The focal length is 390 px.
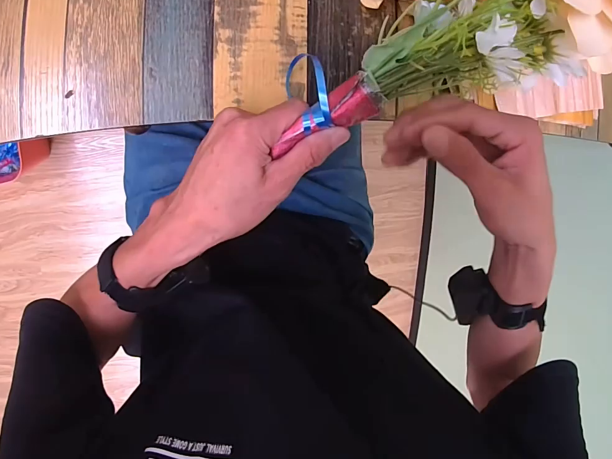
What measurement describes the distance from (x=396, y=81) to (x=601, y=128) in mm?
481

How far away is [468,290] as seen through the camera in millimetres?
333

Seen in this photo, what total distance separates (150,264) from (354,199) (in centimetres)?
35.3

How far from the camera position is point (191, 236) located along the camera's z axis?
25.3 cm

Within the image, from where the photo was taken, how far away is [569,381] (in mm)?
275

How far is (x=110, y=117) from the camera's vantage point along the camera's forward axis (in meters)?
0.266

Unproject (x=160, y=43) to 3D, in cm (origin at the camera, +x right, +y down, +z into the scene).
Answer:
(-11.5, -14.7, 26.2)

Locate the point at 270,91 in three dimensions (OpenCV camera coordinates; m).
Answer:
(-0.029, -0.113, 0.301)

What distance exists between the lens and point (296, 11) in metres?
0.287

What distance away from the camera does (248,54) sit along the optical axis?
0.287 m

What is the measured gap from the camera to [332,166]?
57.0cm

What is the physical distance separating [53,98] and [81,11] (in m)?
0.074

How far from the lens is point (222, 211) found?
24.4cm

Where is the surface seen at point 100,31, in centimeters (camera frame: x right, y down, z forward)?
(-16.2, -15.6, 24.2)

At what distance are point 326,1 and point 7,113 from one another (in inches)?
11.31

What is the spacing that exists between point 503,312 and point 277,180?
0.238 m

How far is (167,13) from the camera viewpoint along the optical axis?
0.256 m

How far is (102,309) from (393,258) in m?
1.118
